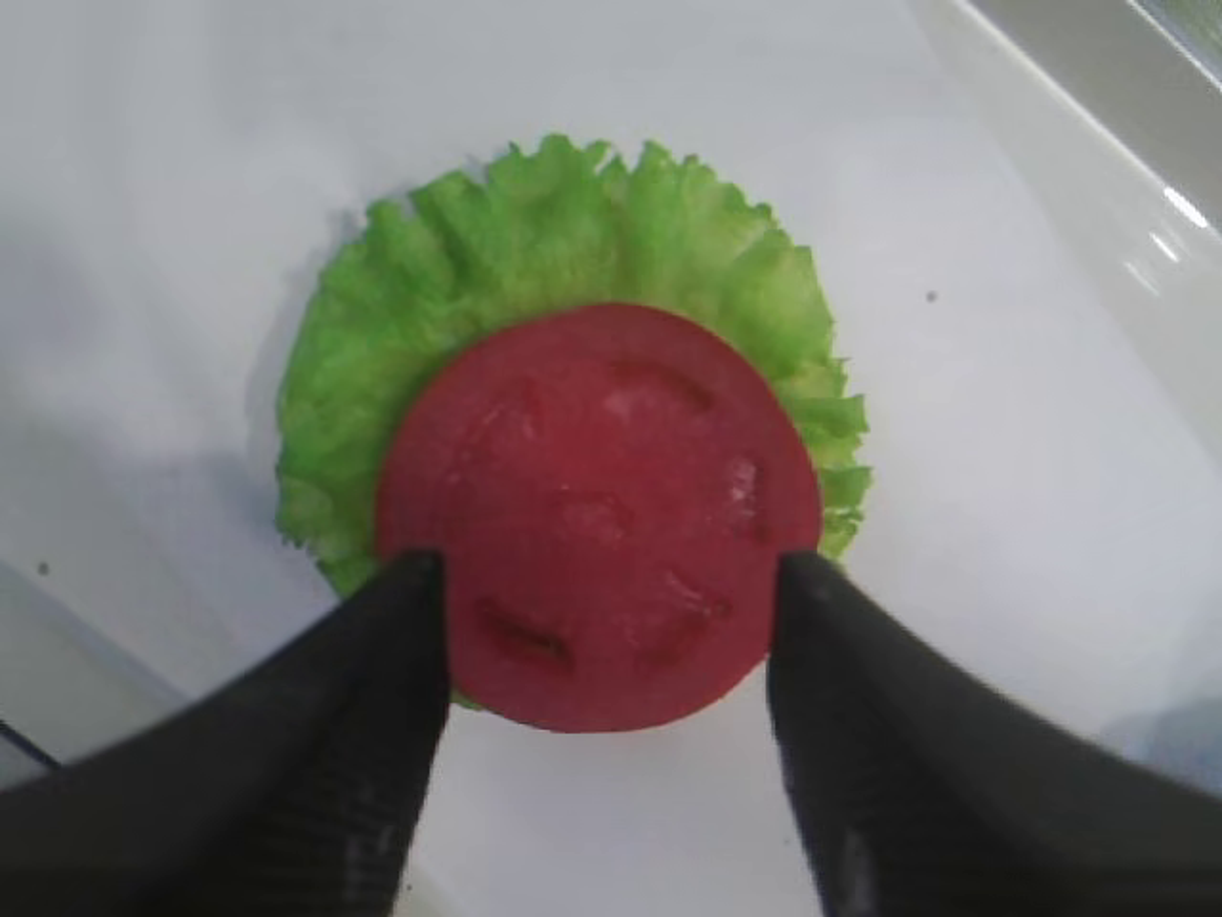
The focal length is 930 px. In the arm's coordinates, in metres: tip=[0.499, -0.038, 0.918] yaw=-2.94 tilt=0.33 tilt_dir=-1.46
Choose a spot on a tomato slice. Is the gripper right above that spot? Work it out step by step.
Tomato slice: at (596, 512)
Going straight down, the gripper lands at: (602, 551)
Error right in the picture: about -0.002 m
Error up in the picture: about 0.007 m
Picture right, in the arm's axes = (cos(yaw), sin(yaw)) = (cos(-2.94), sin(-2.94)) = (-0.980, -0.200)
Picture up, in the arm's axes = (-sin(yaw), cos(yaw)) = (0.200, -0.980)
Move = error right * picture right + error up * picture up = -0.002 * (-0.980, -0.200) + 0.007 * (0.200, -0.980) = (0.003, -0.006) m
Target = tip + move = (0.499, -0.038) + (0.003, -0.006) = (0.502, -0.044) m
Length of the move = sqrt(0.003^2 + (-0.006)^2) = 0.007 m
Lined up (within 0.02 m)? 0.007 < 0.02, so yes
